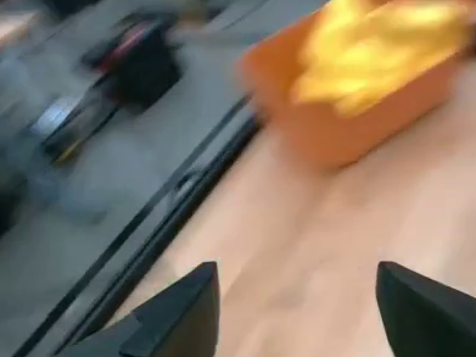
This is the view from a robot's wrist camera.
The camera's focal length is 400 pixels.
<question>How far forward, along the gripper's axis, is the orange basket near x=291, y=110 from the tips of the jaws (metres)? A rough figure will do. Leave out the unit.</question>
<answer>0.36</answer>
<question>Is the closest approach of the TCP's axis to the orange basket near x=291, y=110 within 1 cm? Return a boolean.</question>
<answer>false</answer>
